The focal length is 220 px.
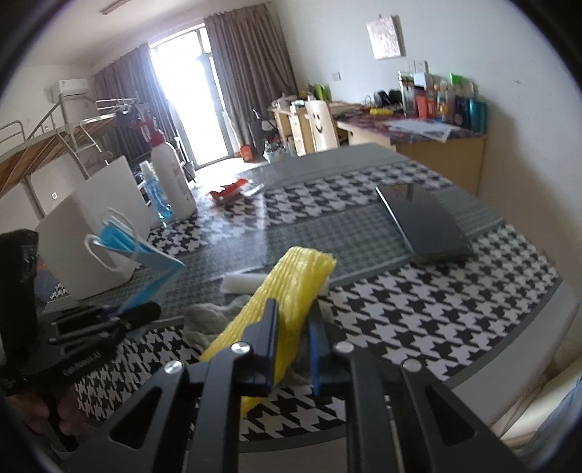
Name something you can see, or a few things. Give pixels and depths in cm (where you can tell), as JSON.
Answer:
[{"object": "yellow foam net sleeve", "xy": [291, 291]}, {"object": "red packet", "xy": [229, 191], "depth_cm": 37.8}, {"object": "blue sanitizer bottle", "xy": [156, 197], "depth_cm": 37.7}, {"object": "dark flat case", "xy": [422, 222], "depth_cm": 22.0}]

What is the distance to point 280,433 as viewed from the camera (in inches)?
4.33

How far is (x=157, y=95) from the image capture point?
8.080ft

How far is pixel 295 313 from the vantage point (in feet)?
0.38

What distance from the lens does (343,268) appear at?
0.21 m

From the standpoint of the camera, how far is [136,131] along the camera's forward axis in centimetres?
268.8

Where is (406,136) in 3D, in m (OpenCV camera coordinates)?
(0.351, -0.340, 0.550)

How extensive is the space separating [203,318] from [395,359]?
0.16 metres

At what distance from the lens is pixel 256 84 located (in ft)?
9.26

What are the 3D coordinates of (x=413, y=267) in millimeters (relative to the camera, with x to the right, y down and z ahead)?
(119, 19, 194)

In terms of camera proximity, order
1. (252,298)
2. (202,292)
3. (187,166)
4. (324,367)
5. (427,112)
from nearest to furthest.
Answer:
(324,367) → (252,298) → (202,292) → (427,112) → (187,166)

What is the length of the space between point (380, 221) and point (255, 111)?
3180 millimetres

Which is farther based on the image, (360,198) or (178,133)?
(178,133)

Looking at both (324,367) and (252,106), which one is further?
(252,106)

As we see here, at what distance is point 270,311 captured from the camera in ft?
0.34

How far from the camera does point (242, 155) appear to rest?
315.3 centimetres

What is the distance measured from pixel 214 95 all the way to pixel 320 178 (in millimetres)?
3711

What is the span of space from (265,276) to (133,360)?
0.563ft
